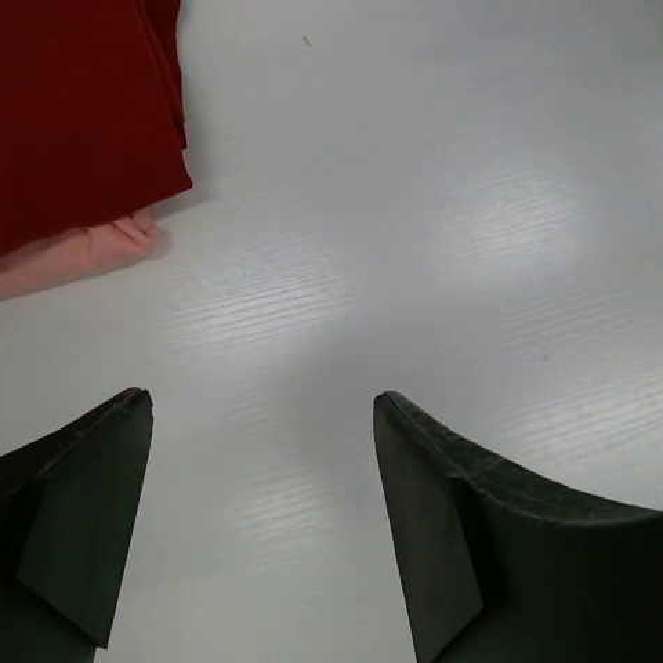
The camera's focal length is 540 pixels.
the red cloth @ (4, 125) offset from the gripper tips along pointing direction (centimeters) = 16.4
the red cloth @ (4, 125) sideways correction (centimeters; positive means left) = +12.9
